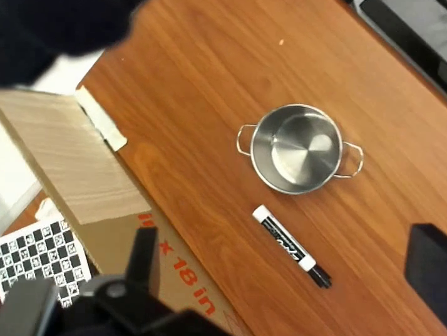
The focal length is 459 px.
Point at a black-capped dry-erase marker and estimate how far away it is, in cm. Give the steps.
Position in the image: (291, 246)
Opposite edges: (256, 208), (330, 287)
Span in pixels = √((330 - 256)² + (287 - 208)²) = 108 px
Actual span ≈ 12.7 cm
Depth = focal length × actual span / span in pixels = 459 × 12.7 / 108 = 54.0 cm
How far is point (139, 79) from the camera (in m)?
0.658
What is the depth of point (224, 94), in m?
0.600
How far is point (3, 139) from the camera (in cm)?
198.0
